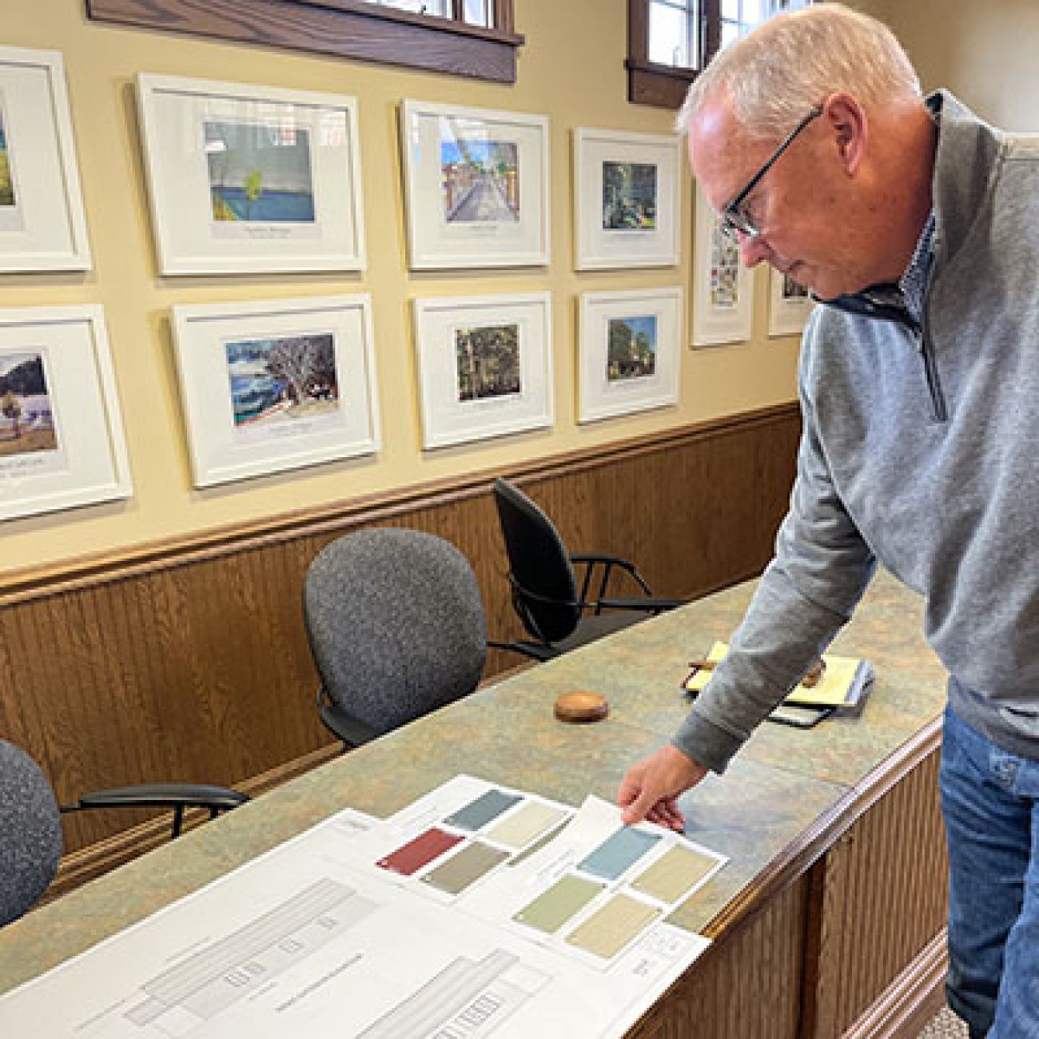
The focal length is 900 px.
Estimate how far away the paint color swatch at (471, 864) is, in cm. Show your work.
Edge pixels: (422, 879), (509, 854)
True size ≈ 11.2 cm
Size in pixels = √((509 - 422)² + (879 - 854)²) = 91 px
Distance from the camera = focal length · true size / size in pixels = 900 · 11.2 / 91 = 110.8 cm
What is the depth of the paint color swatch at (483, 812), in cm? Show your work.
Edge pixels: (443, 822), (522, 797)
True size ≈ 11.3 cm
Size in pixels = √((522 - 443)² + (822 - 797)²) = 83 px
Distance from the camera = focal length · true size / size in pixels = 900 · 11.3 / 83 = 122.5 cm
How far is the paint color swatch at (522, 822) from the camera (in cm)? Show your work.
Edge pixels: (499, 846), (552, 803)
True size ≈ 9.1 cm
Size in pixels = √((552 - 499)² + (846 - 803)²) = 68 px
Distance from the camera = focal length · true size / size in pixels = 900 · 9.1 / 68 = 120.4 cm
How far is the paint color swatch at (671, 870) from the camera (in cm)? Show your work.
Edge pixels: (630, 886), (723, 862)
True size ≈ 11.5 cm
Size in pixels = √((723 - 630)² + (886 - 862)²) = 96 px
Distance from the camera = focal length · true size / size in pixels = 900 · 11.5 / 96 = 107.8 cm
